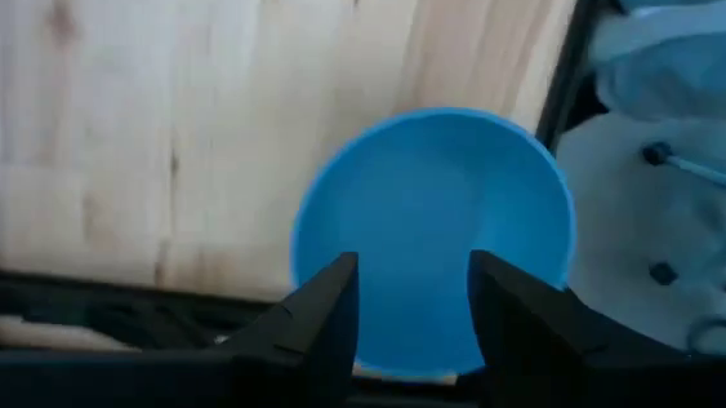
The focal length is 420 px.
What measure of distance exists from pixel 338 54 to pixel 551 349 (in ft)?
0.75

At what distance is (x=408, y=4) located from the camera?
25.4 cm

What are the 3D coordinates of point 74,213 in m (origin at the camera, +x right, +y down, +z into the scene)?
(-0.176, 0.006, 0.253)

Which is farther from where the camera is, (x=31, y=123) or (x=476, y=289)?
(x=31, y=123)

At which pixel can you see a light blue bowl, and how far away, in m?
(432, 235), 0.281 m

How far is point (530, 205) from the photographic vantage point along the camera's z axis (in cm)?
25.4

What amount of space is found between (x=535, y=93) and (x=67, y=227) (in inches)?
12.48

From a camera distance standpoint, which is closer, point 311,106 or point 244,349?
point 244,349

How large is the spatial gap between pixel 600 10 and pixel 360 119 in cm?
17.4

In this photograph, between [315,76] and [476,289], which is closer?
[476,289]

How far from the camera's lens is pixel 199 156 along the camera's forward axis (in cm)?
25.8

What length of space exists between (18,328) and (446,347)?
27.4 centimetres

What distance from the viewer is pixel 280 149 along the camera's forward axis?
0.873 ft

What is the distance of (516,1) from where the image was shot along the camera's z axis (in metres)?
0.27

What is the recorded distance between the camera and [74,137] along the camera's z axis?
0.24m

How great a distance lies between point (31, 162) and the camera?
0.24 meters

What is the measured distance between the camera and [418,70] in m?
0.27

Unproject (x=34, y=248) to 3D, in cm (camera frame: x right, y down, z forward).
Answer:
(-20.2, 2.7, 25.5)
